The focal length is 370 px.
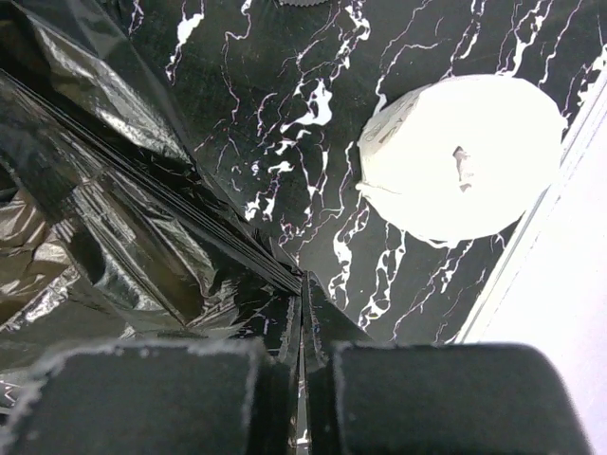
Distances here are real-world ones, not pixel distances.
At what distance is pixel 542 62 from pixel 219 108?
1.061 feet

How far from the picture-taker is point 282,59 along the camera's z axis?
31.9cm

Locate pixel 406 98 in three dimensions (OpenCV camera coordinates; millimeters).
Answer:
(86, -116, 321)

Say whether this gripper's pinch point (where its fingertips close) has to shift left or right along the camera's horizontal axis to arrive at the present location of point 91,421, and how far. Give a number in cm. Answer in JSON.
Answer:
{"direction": "left", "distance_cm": 1.6}

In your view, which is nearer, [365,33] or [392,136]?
[392,136]

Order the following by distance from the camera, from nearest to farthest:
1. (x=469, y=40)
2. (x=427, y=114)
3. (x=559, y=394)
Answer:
(x=559, y=394), (x=427, y=114), (x=469, y=40)

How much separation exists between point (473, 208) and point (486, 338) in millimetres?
231

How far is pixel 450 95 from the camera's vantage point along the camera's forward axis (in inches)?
10.01

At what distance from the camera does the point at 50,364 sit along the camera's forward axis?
0.111ft

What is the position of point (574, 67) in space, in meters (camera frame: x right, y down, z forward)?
(0.275, -0.169, 0.378)

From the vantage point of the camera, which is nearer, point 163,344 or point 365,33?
point 163,344

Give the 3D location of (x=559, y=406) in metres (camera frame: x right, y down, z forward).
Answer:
(0.021, 0.015, 0.031)

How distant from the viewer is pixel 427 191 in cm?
28.4

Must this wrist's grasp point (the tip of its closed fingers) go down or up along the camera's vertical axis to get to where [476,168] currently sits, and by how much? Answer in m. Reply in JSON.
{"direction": "up", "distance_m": 0.068}

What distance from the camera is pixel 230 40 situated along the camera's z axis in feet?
1.009

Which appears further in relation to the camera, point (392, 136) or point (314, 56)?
point (314, 56)

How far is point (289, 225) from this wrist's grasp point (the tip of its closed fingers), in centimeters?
21.1

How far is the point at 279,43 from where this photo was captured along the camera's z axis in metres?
0.316

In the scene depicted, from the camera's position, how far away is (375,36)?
1.083ft

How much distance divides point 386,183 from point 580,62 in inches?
10.62

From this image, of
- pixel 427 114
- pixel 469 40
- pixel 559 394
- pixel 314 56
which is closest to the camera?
pixel 559 394

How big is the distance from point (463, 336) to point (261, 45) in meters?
0.380

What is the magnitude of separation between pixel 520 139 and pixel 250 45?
0.742ft

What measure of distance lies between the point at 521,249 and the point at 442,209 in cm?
19.7

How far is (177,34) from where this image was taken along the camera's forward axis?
29.9 cm

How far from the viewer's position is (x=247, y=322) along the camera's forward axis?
90 millimetres

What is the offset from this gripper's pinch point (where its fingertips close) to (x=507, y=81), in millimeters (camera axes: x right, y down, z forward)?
(137, -120, 99)
